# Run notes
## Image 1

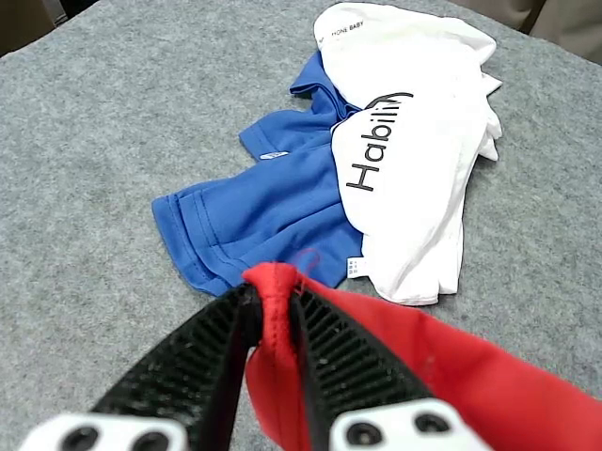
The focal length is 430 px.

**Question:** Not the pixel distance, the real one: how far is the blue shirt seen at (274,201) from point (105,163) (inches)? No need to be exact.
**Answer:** 6

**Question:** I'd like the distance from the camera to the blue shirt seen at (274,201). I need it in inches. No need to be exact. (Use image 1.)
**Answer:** 12

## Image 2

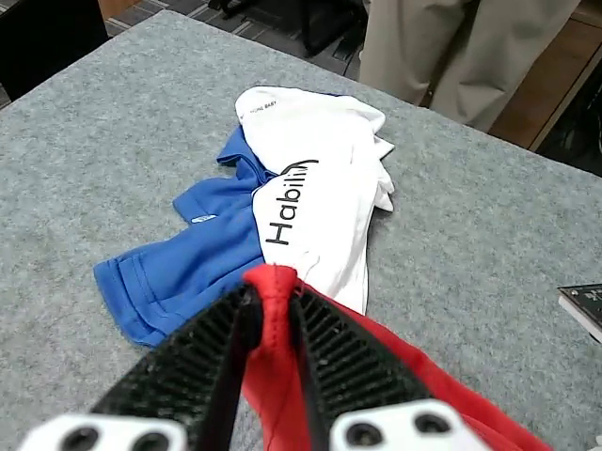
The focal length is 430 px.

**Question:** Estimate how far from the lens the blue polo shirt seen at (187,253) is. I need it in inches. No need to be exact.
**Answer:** 14

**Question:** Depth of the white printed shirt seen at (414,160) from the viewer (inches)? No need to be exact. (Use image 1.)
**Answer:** 11

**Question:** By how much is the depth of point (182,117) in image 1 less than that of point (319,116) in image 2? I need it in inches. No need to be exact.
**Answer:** 3

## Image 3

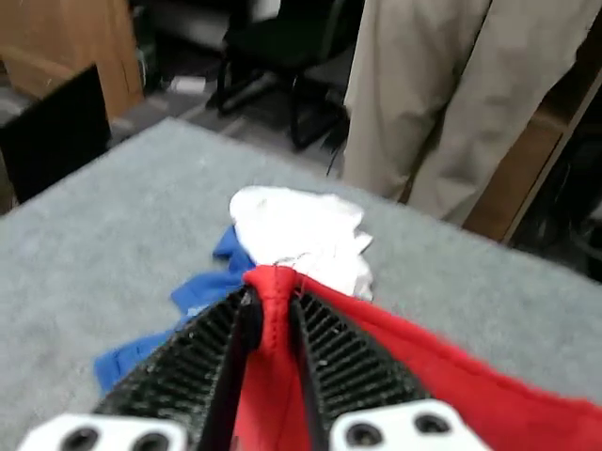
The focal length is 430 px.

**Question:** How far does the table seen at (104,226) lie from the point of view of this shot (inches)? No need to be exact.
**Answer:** 21

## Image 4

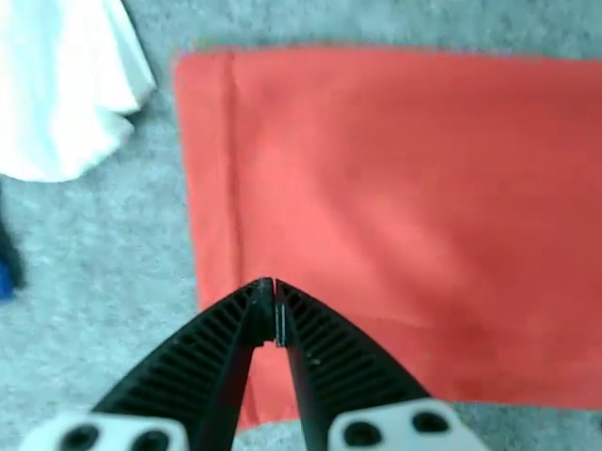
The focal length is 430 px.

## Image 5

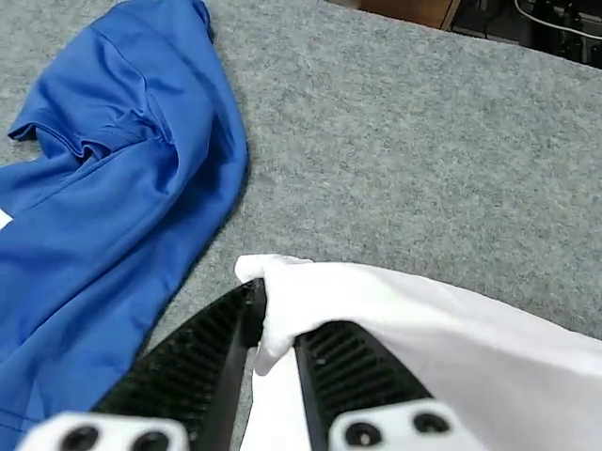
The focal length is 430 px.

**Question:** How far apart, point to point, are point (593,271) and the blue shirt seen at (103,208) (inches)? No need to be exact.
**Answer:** 12

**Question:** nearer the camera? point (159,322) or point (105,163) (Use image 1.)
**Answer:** point (159,322)

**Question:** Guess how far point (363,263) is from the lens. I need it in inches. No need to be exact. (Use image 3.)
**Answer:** 18

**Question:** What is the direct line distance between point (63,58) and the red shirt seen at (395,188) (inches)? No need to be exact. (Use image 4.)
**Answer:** 5

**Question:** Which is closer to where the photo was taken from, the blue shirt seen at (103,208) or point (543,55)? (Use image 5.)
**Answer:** blue shirt seen at (103,208)

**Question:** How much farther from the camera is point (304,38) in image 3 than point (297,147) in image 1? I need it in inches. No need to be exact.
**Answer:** 56

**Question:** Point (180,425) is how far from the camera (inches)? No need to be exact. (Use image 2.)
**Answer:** 3

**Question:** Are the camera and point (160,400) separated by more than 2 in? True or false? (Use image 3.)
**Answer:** true

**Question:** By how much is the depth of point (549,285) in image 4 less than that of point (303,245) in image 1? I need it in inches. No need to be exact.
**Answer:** 5

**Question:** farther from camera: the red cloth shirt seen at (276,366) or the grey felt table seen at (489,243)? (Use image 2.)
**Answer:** grey felt table

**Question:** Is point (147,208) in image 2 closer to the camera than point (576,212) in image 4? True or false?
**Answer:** false

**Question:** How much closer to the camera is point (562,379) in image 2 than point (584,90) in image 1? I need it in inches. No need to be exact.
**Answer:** 2

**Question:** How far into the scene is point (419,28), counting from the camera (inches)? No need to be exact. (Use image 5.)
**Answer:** 14

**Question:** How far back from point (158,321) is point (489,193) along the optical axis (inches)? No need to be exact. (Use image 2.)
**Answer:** 4

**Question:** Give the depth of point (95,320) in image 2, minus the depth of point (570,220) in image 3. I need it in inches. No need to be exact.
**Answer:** -42

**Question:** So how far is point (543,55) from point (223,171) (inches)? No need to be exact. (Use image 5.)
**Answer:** 10

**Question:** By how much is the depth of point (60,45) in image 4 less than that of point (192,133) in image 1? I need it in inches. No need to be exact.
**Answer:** 8

